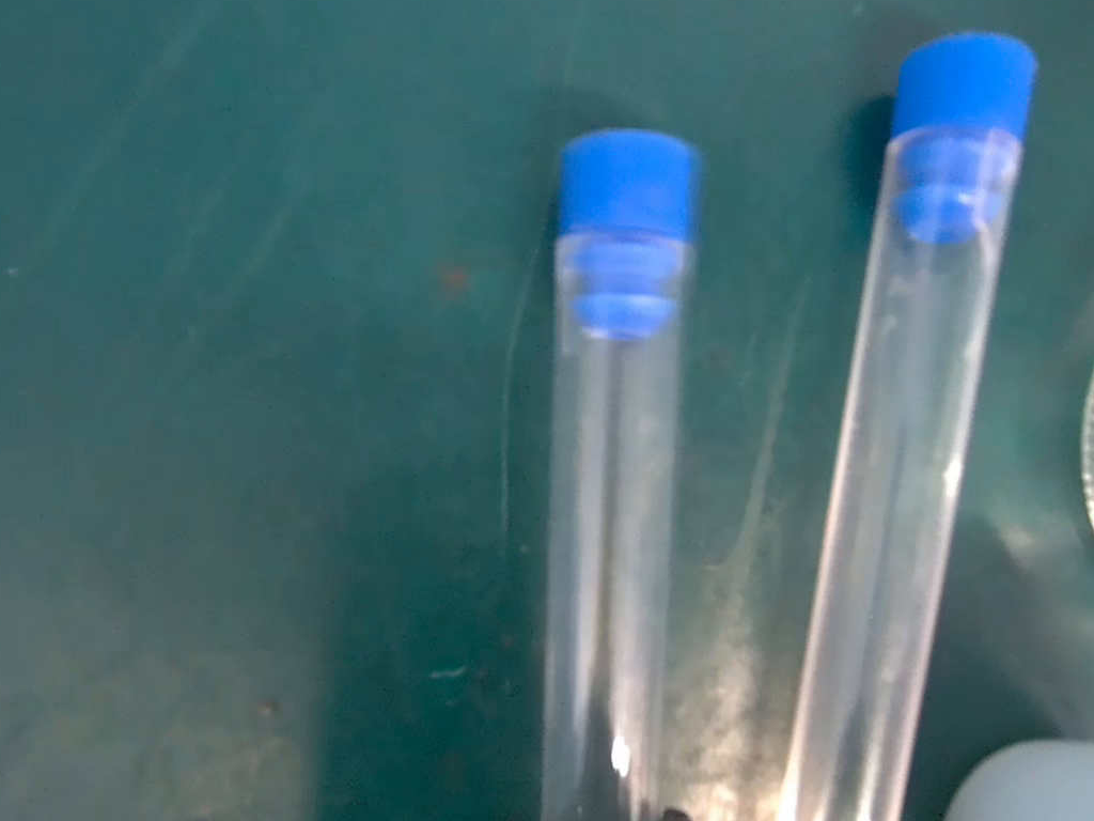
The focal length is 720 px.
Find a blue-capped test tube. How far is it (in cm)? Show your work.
Position in the image: (967, 77)
Endpoints: (828, 512), (950, 533)
Size in pixels = √((950 − 828)² + (533 − 512)²) = 124 px
True size ≈ 1.6 cm
Depth = focal length × true size / size in pixels = 720 × 1.6 / 124 = 9.3 cm
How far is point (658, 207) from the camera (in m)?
0.083
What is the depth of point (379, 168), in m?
0.088
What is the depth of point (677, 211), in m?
0.085
